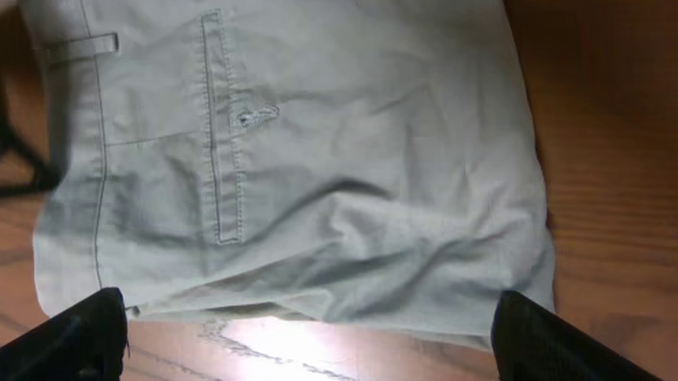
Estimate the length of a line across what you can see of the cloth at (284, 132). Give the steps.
Actual size ≈ 30.1 cm
Endpoints: (51, 132), (532, 132)
Size in the image = 532 - 51 = 481 px
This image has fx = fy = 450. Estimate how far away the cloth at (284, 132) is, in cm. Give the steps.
Depth = focal length × actual size / size in the image = 450 × 30.1 / 481 = 28.2 cm
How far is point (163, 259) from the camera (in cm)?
26.3
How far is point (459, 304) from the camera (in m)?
0.24
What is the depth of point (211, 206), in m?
0.27
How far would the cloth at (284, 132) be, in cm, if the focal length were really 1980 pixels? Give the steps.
Depth = focal length × actual size / size in the image = 1980 × 30.1 / 481 = 123.9 cm
